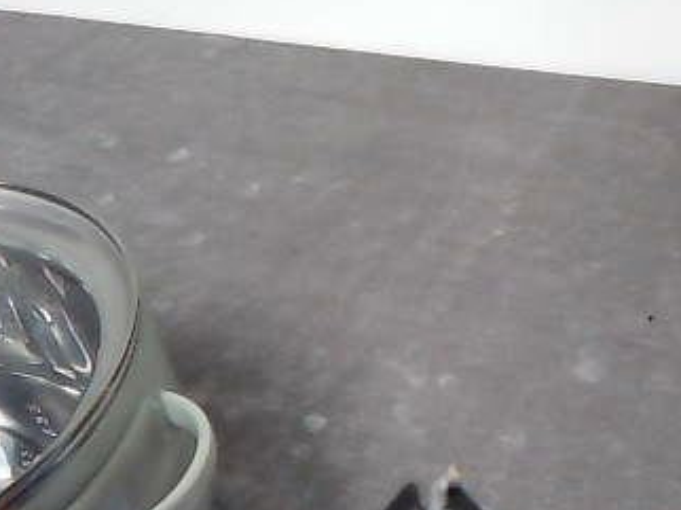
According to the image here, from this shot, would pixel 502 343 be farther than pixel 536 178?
No

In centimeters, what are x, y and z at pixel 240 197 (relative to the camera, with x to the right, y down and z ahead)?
(-6.8, -3.9, 66.4)

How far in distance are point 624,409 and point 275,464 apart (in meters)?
0.175

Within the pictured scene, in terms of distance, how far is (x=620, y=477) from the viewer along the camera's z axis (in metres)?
0.428

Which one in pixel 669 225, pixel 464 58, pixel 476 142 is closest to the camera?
pixel 669 225

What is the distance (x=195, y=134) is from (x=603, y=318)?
14.34 inches

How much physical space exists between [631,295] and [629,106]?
22.7 centimetres

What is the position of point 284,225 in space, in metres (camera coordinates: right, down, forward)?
(-0.036, -0.019, 0.631)

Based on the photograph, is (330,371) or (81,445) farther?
(330,371)

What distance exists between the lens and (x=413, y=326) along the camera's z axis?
21.01 inches

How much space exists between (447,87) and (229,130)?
6.87 inches

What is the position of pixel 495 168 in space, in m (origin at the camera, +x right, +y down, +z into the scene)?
(0.108, -0.060, 0.659)

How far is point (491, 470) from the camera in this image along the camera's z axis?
441 millimetres

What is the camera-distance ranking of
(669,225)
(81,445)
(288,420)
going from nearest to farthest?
1. (81,445)
2. (288,420)
3. (669,225)

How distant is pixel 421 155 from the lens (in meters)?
0.683

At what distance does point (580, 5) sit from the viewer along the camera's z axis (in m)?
0.738

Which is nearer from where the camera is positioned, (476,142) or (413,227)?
(413,227)

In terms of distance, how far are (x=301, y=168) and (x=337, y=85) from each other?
13.1 centimetres

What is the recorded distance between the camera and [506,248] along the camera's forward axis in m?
0.583

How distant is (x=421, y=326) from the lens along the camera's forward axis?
533 millimetres

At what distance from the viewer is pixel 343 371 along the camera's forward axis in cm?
51.1

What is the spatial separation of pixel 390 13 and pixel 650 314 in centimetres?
40.1

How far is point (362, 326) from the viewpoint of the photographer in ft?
1.768
